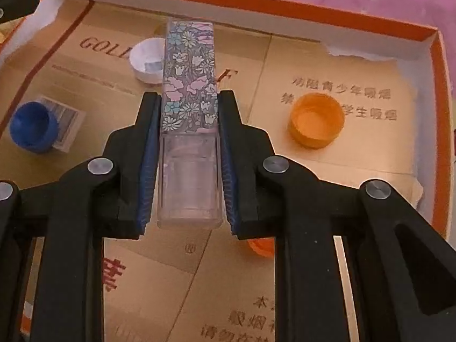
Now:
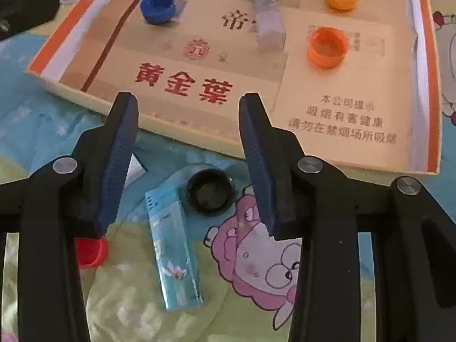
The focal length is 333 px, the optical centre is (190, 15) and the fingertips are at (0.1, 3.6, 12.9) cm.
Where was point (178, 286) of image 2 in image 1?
out of view
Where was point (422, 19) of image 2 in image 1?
[437, 156]
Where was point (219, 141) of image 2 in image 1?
out of view
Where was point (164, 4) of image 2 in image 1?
[45, 119]
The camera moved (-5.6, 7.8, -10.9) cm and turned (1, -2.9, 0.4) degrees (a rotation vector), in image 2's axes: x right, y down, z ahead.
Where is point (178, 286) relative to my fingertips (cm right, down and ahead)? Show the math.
Same point in image 1: out of view, so can't triangulate
Estimated depth ≈ 13.9 cm
Right of the camera ≈ -0.7 cm
Down from the camera ≈ 15.1 cm
From the fingertips = (right, down, depth) − fingertips = (-0.7, 15.1, 13.9) − (0.1, 3.6, 12.9) = (-0.8, 11.5, 1.0) cm
Would closing now pinch that exact spot? no
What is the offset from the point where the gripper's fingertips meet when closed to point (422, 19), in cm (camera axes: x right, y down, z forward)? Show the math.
Same point in image 1: (437, 156)
Lens distortion: too large to triangulate
Estimated depth ≈ 22.3 cm
Right of the camera ≈ 19.0 cm
Down from the camera ≈ 0.3 cm
From the fingertips = (right, down, depth) − fingertips = (19.0, 0.3, 22.3) − (0.1, 3.6, 12.9) = (18.9, -3.3, 9.4) cm
Would closing now pinch that exact spot? no
